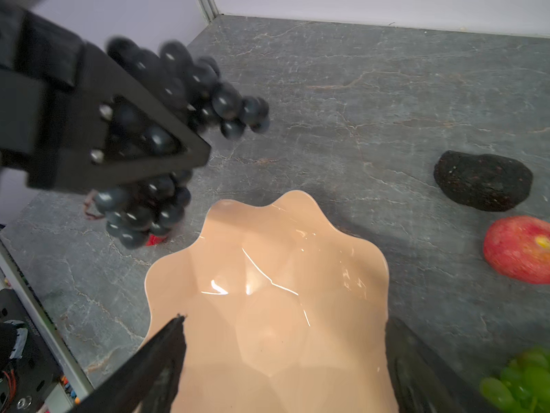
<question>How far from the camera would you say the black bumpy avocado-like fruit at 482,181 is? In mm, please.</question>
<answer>221 mm</answer>
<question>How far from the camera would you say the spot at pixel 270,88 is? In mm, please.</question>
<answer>449 mm</answer>
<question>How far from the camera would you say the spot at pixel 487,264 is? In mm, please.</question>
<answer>233 mm</answer>
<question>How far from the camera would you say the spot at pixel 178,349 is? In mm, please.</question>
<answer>96 mm</answer>
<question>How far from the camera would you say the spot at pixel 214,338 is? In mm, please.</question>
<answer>258 mm</answer>
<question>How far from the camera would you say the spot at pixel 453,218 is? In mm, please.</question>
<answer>260 mm</answer>
